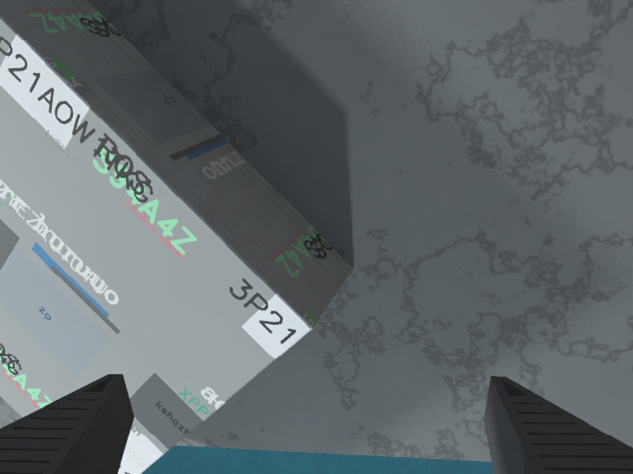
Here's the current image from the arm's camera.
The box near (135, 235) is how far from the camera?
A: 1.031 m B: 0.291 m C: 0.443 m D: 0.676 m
B
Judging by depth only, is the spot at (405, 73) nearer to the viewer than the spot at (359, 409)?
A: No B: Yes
B
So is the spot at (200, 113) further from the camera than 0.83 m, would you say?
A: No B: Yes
A
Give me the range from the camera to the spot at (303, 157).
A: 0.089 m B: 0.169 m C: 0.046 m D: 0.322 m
D
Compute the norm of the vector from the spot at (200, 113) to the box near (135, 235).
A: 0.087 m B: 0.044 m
A
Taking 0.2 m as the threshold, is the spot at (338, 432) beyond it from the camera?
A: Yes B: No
A
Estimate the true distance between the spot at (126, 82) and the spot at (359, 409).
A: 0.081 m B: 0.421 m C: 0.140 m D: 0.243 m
D
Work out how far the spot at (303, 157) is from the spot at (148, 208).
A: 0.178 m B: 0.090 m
B
